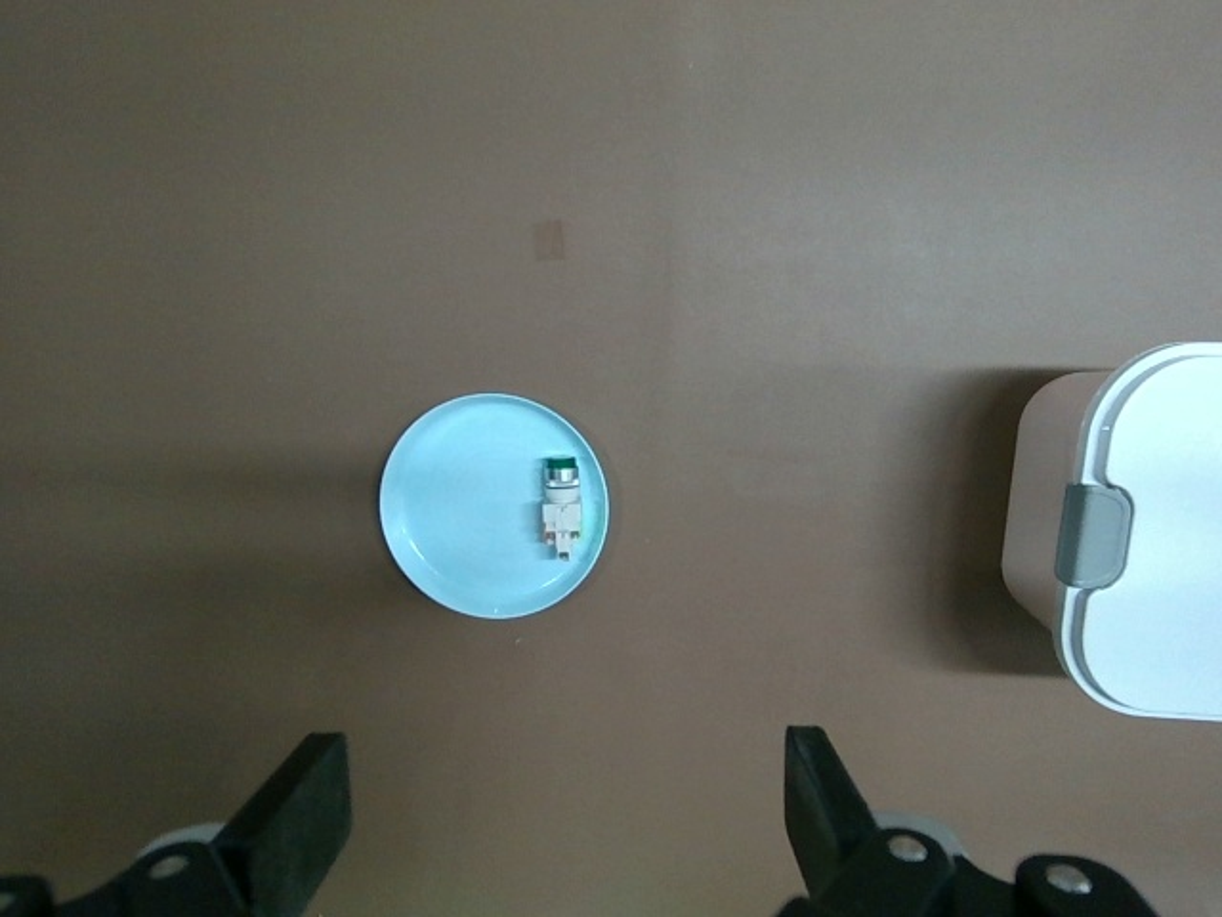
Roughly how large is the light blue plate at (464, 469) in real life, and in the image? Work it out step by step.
Actual size: about 18.5 cm
Edges: (380, 506), (608, 506)
Size in the image = 608 - 380 = 228 px
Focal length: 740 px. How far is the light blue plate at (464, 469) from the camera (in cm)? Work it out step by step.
Depth = focal length * actual size / size in the image = 740 * 18.5 / 228 = 60.0 cm
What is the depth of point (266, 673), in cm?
64.1
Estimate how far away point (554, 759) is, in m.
0.649
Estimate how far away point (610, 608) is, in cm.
62.7
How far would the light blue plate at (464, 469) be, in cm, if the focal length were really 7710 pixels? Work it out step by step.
Depth = focal length * actual size / size in the image = 7710 * 18.5 / 228 = 625.6 cm
